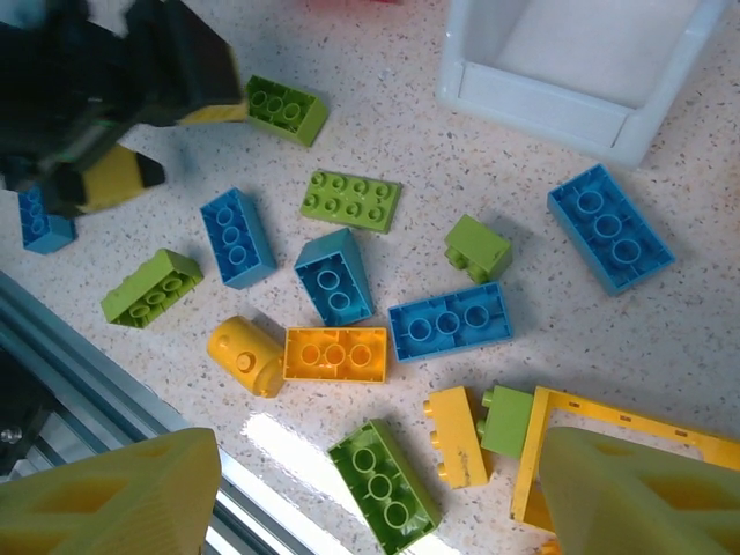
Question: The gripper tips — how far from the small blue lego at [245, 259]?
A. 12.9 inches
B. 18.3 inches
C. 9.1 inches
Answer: C.

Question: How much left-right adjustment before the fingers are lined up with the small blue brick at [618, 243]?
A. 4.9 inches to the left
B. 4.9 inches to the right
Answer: B.

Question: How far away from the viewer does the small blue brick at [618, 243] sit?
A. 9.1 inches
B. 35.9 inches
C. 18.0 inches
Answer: A.

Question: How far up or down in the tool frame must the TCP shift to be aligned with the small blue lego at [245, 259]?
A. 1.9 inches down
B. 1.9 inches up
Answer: A.

